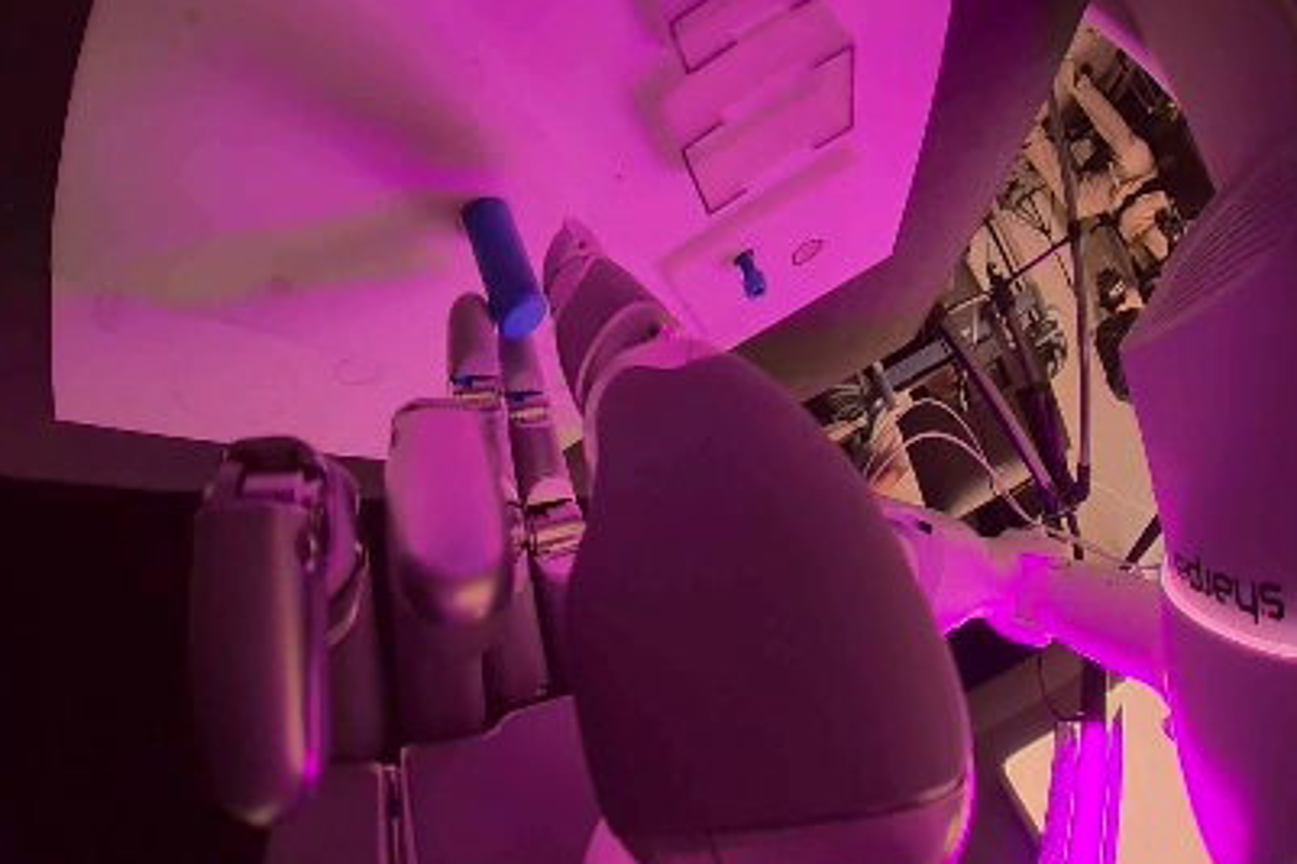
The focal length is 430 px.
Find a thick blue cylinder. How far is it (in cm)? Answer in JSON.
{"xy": [519, 305], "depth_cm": 12.8}
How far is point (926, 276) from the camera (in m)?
0.399
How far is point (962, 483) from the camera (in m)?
1.215
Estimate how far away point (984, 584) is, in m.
0.373
